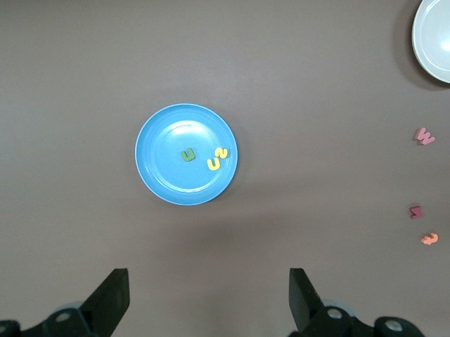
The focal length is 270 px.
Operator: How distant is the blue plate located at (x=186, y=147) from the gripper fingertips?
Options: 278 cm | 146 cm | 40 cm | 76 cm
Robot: 40 cm
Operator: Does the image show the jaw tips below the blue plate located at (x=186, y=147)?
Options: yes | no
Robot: yes
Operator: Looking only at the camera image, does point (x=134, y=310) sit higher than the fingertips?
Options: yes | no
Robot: no
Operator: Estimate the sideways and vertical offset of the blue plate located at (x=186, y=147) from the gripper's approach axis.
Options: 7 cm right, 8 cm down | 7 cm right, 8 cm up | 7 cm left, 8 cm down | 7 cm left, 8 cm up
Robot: 7 cm left, 8 cm up
